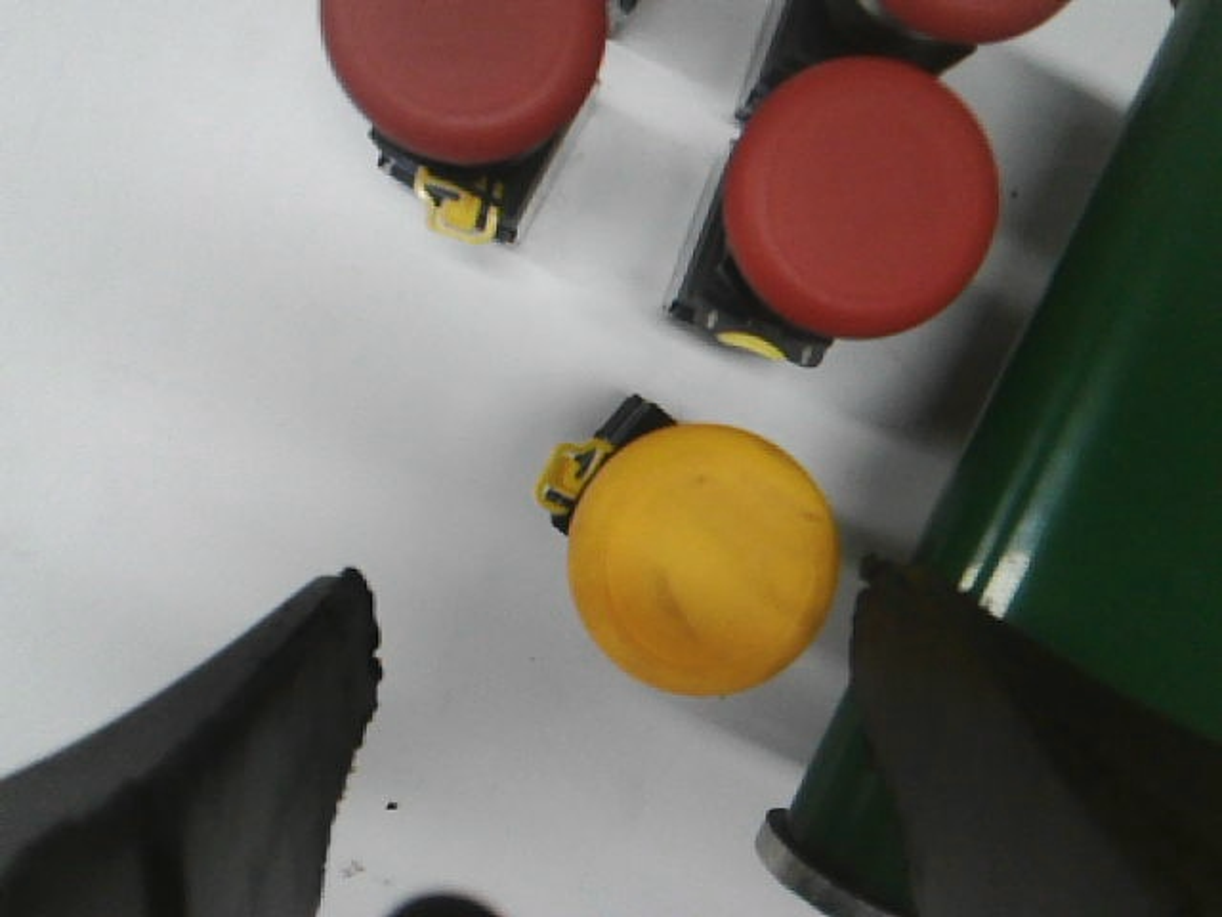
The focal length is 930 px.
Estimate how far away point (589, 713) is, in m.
0.206
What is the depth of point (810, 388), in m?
0.207
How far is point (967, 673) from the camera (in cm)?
9.2
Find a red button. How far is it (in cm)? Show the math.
Location: (860, 211)
Edge pixels: (861, 58), (861, 337)
Apparent span = 337 − 58 = 279 px
Physical span ≈ 3.8 cm
Distance from the camera = focal length × physical span / apparent span = 930 × 3.8 / 279 = 12.7 cm
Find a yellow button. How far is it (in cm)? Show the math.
Location: (701, 535)
Edge pixels: (569, 559), (837, 559)
Apparent span = 837 − 569 = 268 px
Physical span ≈ 3.8 cm
Distance from the camera = focal length × physical span / apparent span = 930 × 3.8 / 268 = 13.2 cm
